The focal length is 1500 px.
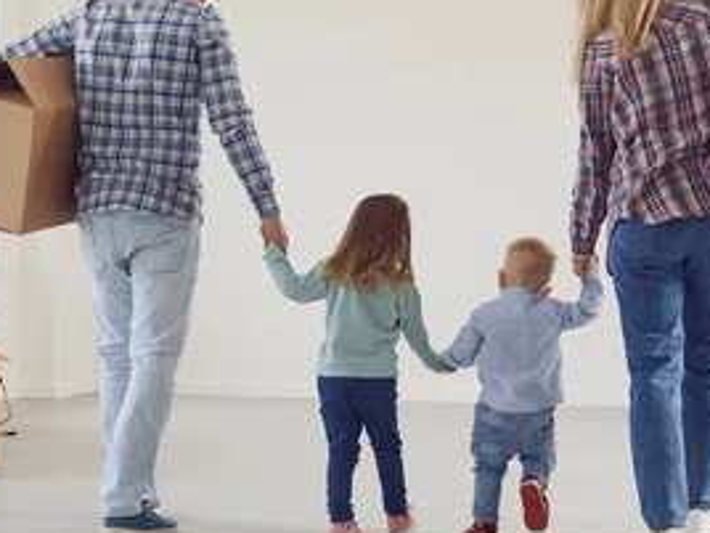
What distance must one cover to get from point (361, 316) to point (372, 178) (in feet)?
12.8

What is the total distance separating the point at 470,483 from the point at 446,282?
2864 mm

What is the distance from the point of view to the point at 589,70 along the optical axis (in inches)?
113

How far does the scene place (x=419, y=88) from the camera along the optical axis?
6.85m

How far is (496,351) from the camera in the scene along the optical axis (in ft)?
9.87

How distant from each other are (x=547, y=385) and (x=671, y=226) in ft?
1.44

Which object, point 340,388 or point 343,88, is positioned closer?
point 340,388

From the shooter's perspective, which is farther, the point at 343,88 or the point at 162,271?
the point at 343,88

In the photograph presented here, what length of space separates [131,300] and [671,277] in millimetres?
1083

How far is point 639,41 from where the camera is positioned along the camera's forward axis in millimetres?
2754

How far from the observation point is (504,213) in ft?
22.1

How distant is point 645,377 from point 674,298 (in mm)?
157

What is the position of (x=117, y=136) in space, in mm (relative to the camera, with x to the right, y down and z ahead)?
(-476, -261, 2996)

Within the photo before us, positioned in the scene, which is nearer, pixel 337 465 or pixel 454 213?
pixel 337 465

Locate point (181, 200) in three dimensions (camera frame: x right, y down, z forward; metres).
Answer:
(-0.35, -0.13, 3.02)

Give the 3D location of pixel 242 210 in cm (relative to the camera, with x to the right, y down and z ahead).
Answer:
(-53, -26, 701)

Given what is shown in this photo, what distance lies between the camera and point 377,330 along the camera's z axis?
303cm

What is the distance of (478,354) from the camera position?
3.04m

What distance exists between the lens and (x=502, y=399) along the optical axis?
302cm

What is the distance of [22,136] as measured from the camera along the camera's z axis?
2.91 meters

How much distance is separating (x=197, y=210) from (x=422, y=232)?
381cm
